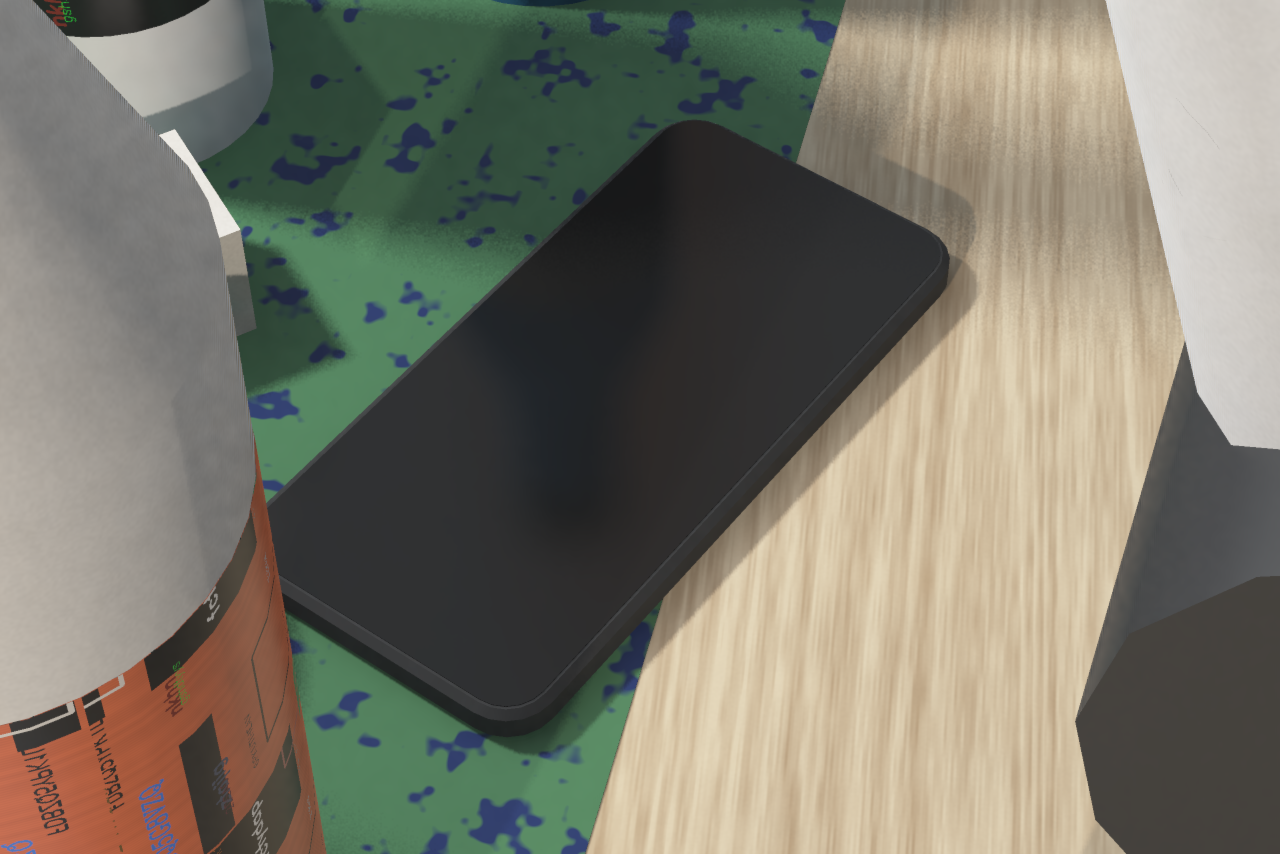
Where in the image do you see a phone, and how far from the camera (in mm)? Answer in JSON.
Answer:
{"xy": [597, 423], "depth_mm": 556}

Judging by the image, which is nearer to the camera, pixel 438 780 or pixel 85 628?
pixel 85 628

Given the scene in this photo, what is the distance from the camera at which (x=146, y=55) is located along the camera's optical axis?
58.7cm

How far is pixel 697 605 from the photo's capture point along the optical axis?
53.8 cm

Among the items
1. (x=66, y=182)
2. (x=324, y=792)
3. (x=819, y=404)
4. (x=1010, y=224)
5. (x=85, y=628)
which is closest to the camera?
(x=66, y=182)

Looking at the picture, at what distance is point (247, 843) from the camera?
39.1 centimetres

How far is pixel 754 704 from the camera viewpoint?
0.523 metres

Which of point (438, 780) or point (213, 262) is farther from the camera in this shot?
point (438, 780)

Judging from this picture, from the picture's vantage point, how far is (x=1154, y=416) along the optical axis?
567 millimetres

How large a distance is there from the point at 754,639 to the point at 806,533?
0.027 m

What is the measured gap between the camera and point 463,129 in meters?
0.620

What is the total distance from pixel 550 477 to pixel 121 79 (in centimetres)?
12.7

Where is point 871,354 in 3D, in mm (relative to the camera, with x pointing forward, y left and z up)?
(568, -45, 14)

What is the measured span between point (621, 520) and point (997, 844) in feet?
0.305

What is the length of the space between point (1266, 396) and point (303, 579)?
28.2 cm

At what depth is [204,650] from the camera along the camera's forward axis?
35.7 cm

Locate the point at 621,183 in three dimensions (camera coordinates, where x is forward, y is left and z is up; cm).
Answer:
(59.7, 0.4, 5.0)

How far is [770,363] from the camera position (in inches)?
22.24
